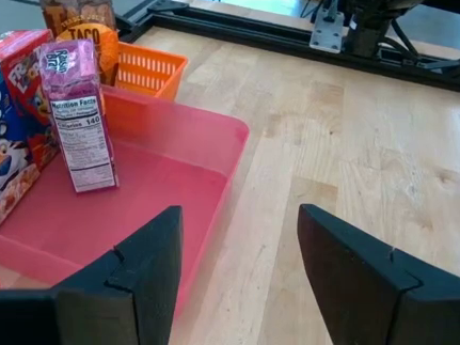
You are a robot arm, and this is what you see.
[INFO] width of the purple packet at (69, 73) in scene: 0.036 m
[INFO] length (the purple packet at (69, 73)): 0.127 m
[INFO] closer one (the purple packet at (69, 73), the pink tray at (178, 147)): The purple packet
